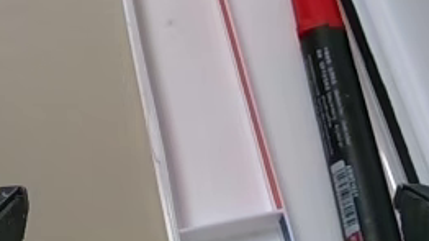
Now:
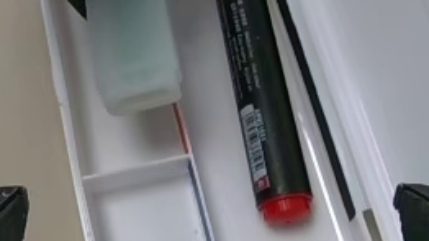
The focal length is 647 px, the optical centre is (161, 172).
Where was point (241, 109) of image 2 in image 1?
[331, 165]
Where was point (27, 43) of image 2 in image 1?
[120, 100]
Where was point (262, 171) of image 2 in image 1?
[355, 226]
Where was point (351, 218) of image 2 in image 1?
out of view
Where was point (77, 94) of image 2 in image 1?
[170, 149]
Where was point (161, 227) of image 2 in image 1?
out of view
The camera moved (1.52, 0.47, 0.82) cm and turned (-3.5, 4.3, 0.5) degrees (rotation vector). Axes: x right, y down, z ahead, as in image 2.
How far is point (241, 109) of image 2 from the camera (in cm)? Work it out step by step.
Match in image 1: (331, 165)
Lens distortion: small
Corrected for the turn = (331, 165) rotated by (3.5, -4.3, -0.5) degrees = (280, 125)
Shift in x = 280 - 241 = 39 px
Pixels from centre = 280 - 161 = 119 px
Depth = (focal length * move right - pixels from centre * move ahead) / shift = (647 * 1.52 - 119 * 0.82) / 39 = (983.44 - 97.58) / 39 = 885.86 / 39 = 22.7 cm
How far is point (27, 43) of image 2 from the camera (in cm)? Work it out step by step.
Match in image 1: (120, 100)
Lens distortion: small
Corrected for the turn = (120, 100) rotated by (3.5, -4.3, -0.5) degrees = (70, 60)
Shift in x = 70 - 27 = 43 px
Pixels from centre = 70 - 161 = -91 px
Depth = (focal length * move right - pixels from centre * move ahead) / shift = (647 * 1.52 - (-91) * 0.82) / 43 = (983.44 - (-74.62)) / 43 = 1058.06 / 43 = 24.6 cm
